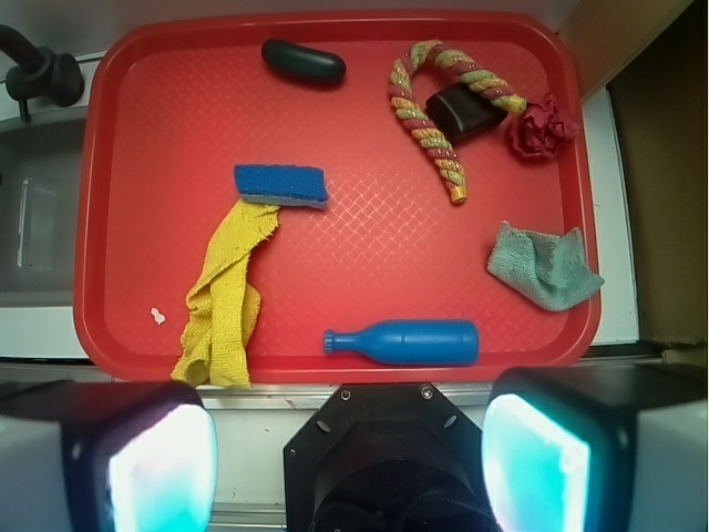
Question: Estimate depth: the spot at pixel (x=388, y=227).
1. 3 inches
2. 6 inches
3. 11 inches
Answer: 3

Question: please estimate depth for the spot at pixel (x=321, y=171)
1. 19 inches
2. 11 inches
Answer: 2

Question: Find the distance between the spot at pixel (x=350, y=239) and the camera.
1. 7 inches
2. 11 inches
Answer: 2

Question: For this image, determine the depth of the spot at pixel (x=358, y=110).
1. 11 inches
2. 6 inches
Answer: 1

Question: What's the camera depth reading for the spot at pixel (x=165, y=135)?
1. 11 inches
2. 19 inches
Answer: 1

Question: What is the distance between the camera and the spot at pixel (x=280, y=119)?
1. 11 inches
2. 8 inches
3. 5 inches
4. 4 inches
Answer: 1

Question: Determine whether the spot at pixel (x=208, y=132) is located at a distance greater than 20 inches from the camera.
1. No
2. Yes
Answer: 1

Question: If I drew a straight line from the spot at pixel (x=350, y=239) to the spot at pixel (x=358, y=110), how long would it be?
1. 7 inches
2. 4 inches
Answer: 2

